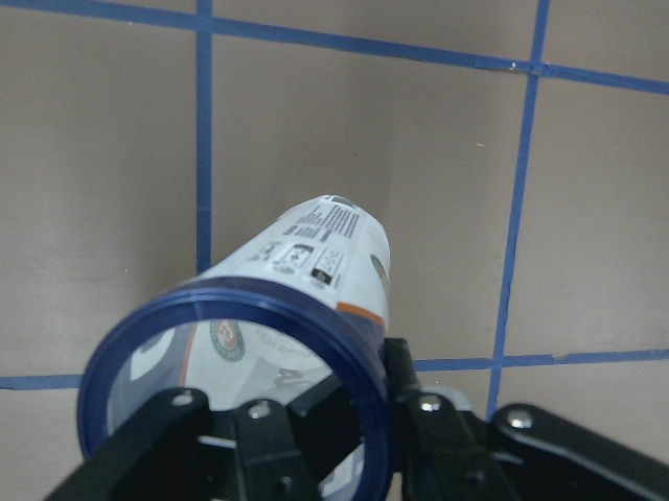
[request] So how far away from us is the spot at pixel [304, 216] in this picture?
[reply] Its depth is about 22 centimetres.
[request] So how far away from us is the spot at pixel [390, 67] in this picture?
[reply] Its depth is about 35 centimetres.
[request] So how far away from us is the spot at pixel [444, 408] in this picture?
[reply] Its depth is about 11 centimetres.
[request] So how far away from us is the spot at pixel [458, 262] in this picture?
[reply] Its depth is about 38 centimetres.
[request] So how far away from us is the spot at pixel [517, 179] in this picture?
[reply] Its depth is about 37 centimetres.
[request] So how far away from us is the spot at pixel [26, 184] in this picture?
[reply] Its depth is about 33 centimetres.
